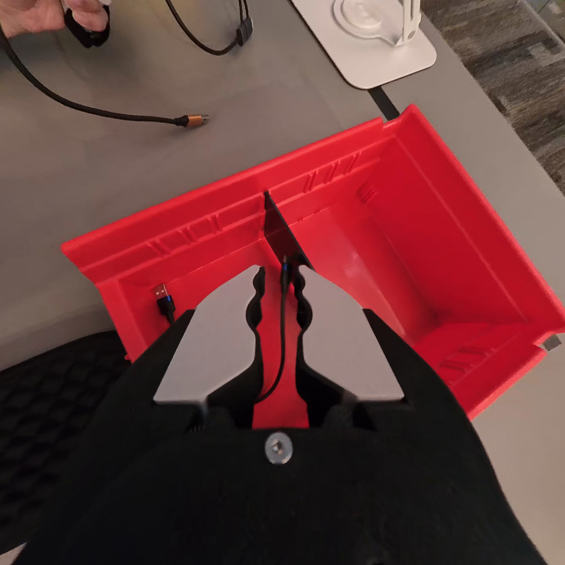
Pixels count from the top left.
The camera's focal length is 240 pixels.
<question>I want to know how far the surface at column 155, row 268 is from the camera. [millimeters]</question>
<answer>Close to 202mm.</answer>
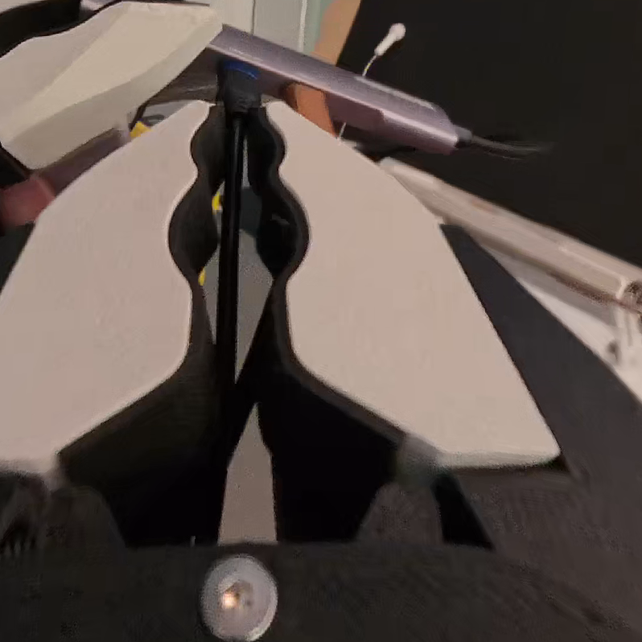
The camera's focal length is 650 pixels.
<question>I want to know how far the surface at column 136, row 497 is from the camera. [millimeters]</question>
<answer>Close to 79mm.</answer>
